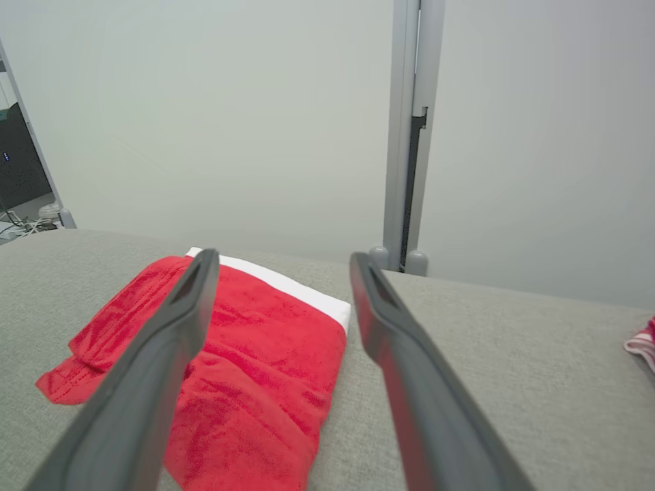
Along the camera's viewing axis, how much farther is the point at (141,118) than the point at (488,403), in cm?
49.1 centimeters

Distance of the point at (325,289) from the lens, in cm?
35.0 centimeters

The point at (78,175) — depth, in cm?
88.2 centimeters

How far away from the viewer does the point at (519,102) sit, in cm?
51.0 centimeters

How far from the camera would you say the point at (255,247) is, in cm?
78.9 centimeters

